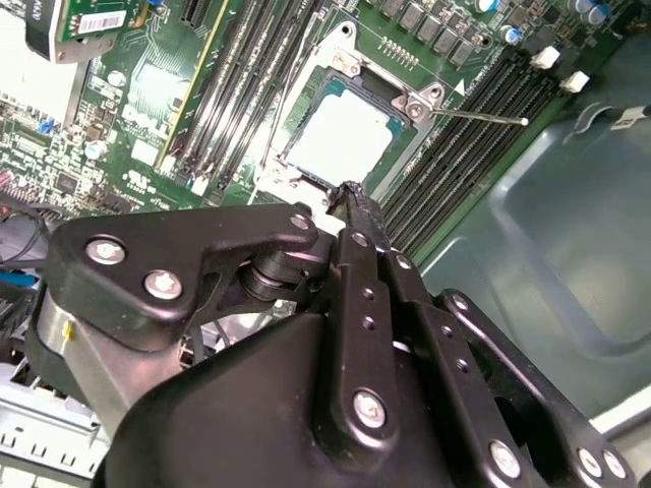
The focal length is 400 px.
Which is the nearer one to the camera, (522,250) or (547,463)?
(547,463)

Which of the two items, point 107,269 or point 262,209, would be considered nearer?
point 107,269

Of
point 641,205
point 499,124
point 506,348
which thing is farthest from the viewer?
point 499,124

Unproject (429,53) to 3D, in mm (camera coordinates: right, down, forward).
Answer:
(54, -96, 204)

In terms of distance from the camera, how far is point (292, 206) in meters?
0.124

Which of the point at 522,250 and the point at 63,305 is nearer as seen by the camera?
the point at 63,305

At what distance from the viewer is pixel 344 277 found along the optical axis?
0.325ft

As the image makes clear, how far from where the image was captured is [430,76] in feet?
0.690

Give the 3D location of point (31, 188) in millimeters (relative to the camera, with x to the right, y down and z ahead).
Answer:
(-186, -33, 253)

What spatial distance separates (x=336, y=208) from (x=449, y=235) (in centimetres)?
12.1

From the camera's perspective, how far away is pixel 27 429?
250mm

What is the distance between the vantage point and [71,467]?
0.270m

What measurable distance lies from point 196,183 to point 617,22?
0.230m

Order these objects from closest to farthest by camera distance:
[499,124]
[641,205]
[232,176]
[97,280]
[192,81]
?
[97,280], [641,205], [192,81], [499,124], [232,176]

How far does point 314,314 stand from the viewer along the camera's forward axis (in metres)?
0.093

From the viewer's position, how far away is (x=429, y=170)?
0.778 ft

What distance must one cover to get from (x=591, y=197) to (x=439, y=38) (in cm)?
10.3

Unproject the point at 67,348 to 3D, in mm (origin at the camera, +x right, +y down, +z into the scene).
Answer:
(-48, 20, 75)

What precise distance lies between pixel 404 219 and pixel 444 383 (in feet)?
0.587

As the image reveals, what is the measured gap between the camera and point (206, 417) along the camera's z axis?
59 mm

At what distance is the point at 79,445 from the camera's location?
25.9 centimetres

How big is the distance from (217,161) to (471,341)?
0.176 m
